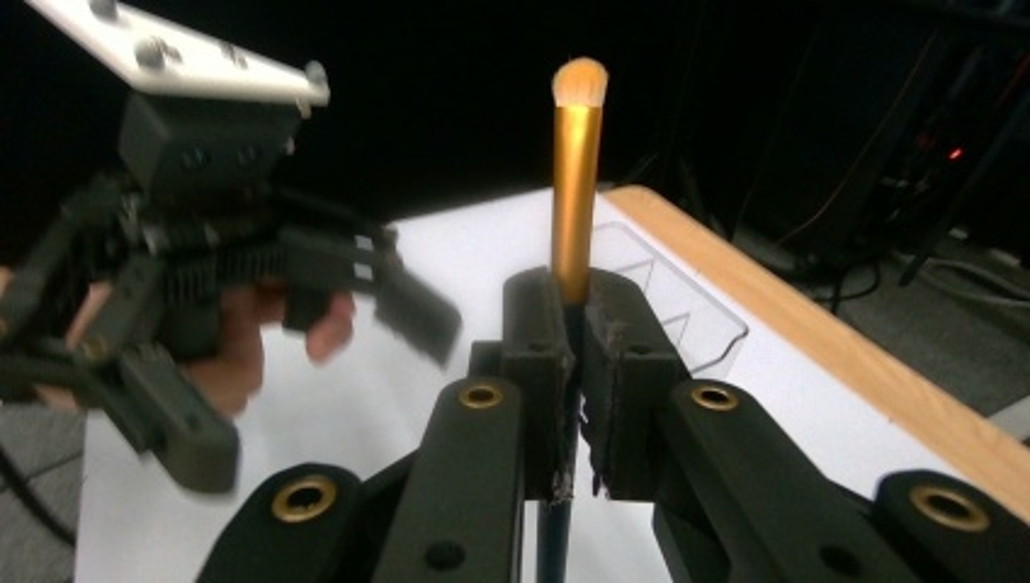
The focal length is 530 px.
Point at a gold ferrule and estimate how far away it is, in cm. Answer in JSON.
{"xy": [576, 117], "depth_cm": 8.1}
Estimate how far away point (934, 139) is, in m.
1.58
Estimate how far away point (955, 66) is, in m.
1.50
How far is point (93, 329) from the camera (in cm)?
14.4
